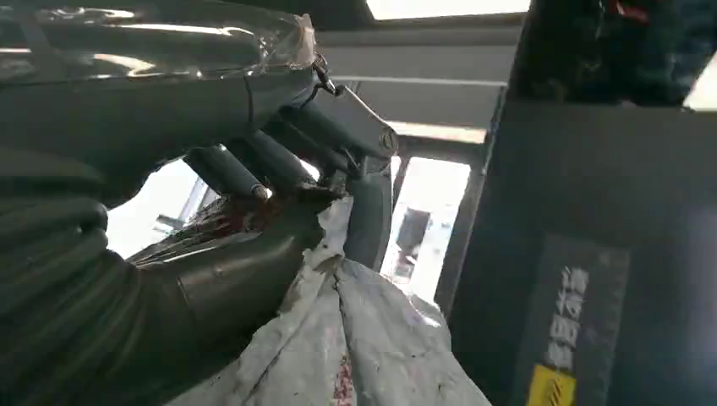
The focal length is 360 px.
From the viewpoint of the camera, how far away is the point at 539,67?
30.7cm

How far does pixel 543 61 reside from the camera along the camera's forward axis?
1.009 ft

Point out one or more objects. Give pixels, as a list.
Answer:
- crumpled parcel film (354,339)
